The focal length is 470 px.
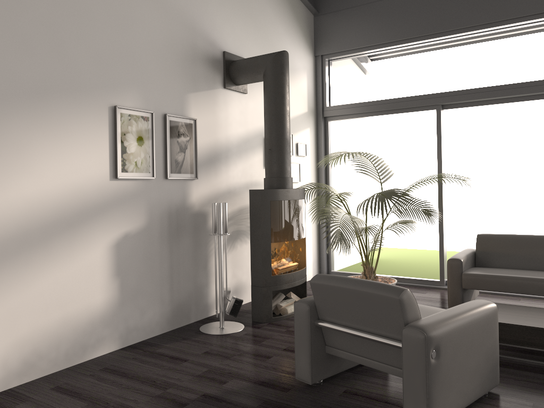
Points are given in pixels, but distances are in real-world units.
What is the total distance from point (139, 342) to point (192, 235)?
1051 mm

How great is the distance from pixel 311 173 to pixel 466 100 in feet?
6.98

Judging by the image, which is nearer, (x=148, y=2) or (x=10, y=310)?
(x=10, y=310)

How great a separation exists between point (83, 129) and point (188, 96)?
1205mm

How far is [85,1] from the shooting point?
353 cm

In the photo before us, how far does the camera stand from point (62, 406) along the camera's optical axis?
2748 millimetres

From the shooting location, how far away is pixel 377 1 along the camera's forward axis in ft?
19.8

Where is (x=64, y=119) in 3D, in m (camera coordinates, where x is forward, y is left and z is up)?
(3.36, 1.49, 0.47)

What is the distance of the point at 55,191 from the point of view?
330 centimetres

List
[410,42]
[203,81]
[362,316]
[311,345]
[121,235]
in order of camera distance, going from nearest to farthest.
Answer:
[362,316], [311,345], [121,235], [203,81], [410,42]

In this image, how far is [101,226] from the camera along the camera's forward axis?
3.61m

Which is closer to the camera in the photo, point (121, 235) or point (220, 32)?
point (121, 235)

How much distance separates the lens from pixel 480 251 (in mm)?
4971

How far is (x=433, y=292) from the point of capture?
17.8 ft

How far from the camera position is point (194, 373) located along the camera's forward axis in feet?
10.5

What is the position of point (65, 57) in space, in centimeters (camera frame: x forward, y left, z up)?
(338, 148, 92)

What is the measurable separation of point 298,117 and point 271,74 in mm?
1573

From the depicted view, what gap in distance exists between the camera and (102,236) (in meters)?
3.61

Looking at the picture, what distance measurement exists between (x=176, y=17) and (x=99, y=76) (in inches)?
43.4

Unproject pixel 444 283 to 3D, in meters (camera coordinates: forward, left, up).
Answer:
(5.70, -2.09, -1.19)

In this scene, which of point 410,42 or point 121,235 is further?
point 410,42

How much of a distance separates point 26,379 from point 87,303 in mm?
613

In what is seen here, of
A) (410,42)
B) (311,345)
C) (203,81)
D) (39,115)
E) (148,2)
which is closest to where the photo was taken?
(311,345)
